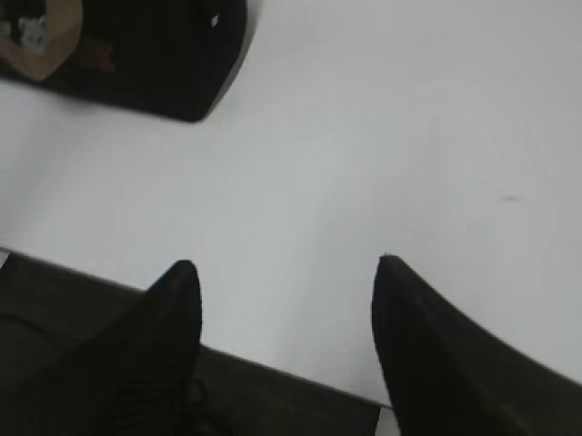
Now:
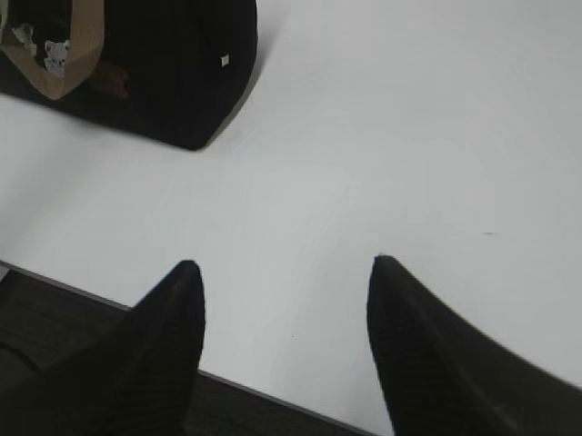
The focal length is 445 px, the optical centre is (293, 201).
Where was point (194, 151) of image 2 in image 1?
[190, 122]
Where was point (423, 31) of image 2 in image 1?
out of view
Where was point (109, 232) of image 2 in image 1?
[112, 215]
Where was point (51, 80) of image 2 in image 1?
[32, 60]
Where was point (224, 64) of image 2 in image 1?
[214, 24]
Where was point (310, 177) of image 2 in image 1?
[313, 144]
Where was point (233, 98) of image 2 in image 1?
[226, 63]
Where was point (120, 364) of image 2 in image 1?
on the gripper
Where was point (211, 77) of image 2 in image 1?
[201, 43]
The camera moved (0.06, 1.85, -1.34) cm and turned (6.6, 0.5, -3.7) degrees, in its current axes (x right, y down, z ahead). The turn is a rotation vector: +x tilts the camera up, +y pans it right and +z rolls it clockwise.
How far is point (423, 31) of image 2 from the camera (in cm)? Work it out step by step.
Same point in image 1: out of view, so can't triangulate
Depth ≈ 54.5 cm
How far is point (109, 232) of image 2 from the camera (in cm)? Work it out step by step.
Same point in image 1: (112, 215)
Lens distortion: small
With the camera's turn undone = (112, 215) rotated by (-6.6, -0.5, 3.7) degrees = (104, 255)
Parallax in y = 255 − 232 = 23 px
Pixels from centre = 255 − 201 = 54 px
Depth = (focal length × move down − pixels from centre × move ahead) / parallax = (445 × 1.85 − 54 × (-1.34)) / 23 = (823.25 − (-72.36)) / 23 = 895.61 / 23 = 38.9 cm
